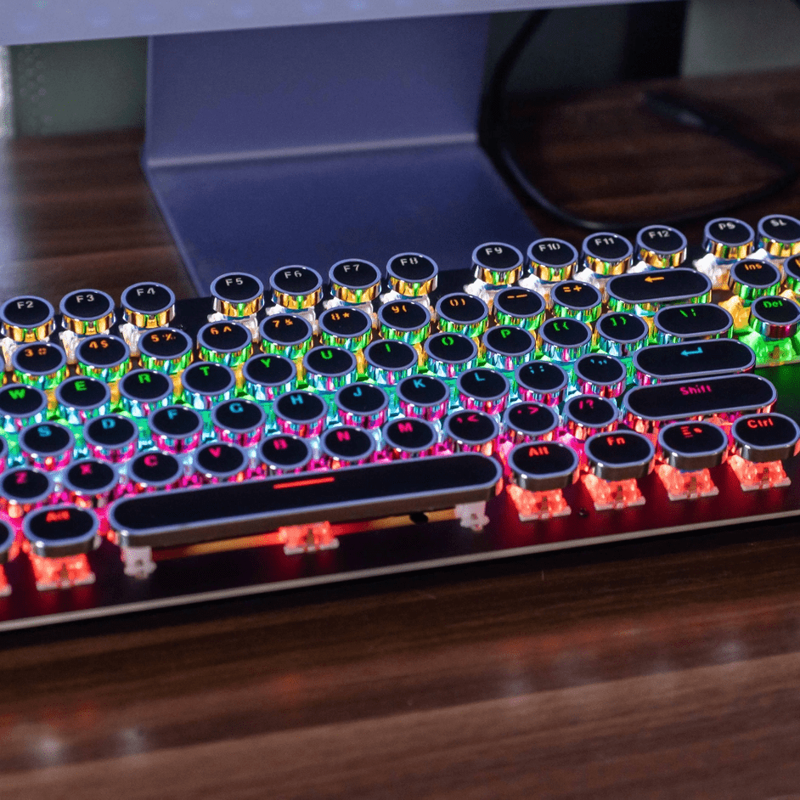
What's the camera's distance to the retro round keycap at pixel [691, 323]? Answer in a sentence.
The distance from the camera to the retro round keycap at pixel [691, 323] comes out to 23.1 in.

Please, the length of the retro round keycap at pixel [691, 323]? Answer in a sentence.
The real-world length of the retro round keycap at pixel [691, 323] comes to approximately 1.0 in.

